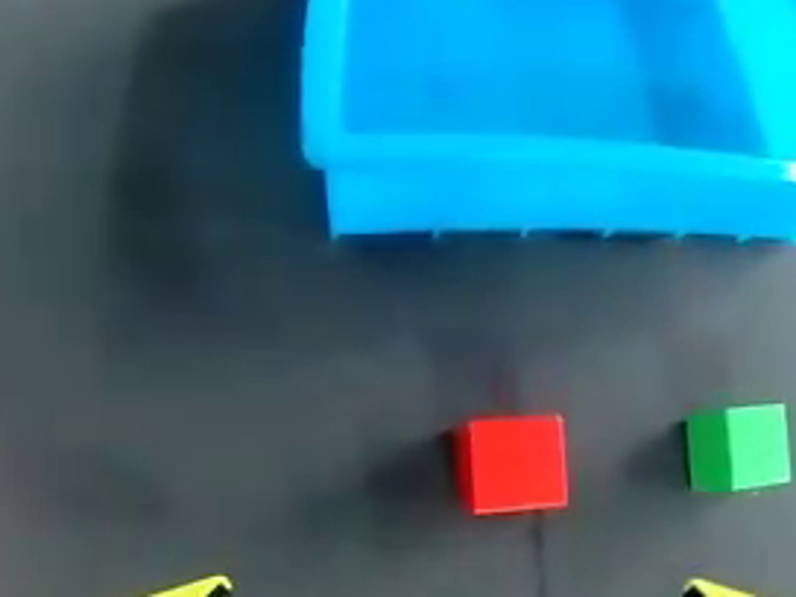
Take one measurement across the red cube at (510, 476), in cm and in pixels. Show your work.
Physical span ~ 3.0 cm
Opposite edges: (507, 416), (512, 512)
Apparent span = sqrt((512 - 507)**2 + (512 - 416)**2) = 96 px
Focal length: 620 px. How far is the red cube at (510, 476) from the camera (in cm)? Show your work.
Depth = focal length * physical span / apparent span = 620 * 3.0 / 96 = 19.4 cm
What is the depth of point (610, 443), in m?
0.225
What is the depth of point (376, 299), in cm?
22.2
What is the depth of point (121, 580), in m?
0.186
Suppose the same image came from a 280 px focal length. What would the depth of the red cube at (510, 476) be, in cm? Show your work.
Depth = focal length * physical span / apparent span = 280 * 3.0 / 96 = 8.8 cm
